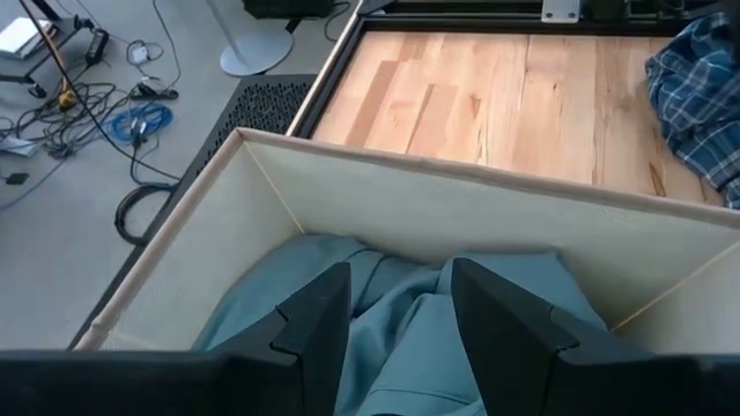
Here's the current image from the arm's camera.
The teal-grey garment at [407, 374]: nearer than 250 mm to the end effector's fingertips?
Yes.
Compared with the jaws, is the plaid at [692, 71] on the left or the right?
Right.
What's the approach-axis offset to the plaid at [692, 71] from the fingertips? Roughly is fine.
About 29 cm.
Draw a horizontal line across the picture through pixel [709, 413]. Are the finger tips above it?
Yes.
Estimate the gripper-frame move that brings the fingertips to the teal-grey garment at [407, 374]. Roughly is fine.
Right by 1 cm / down by 9 cm / forward by 6 cm.
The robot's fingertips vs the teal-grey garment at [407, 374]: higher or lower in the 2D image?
Higher.
